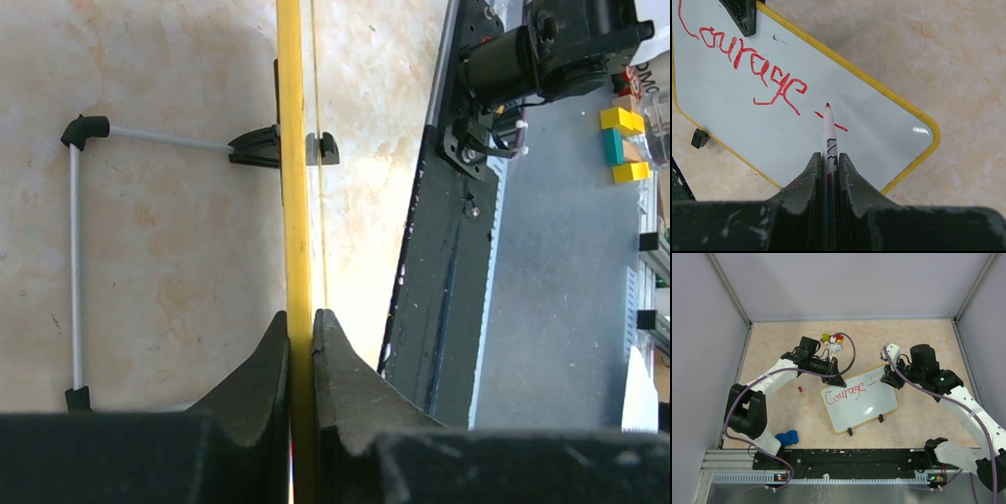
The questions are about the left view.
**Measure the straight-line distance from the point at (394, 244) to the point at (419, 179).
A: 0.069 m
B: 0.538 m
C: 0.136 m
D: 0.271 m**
A

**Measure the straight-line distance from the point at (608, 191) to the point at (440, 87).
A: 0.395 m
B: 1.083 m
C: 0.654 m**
A

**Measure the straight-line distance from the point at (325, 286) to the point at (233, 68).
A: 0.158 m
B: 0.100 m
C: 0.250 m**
A

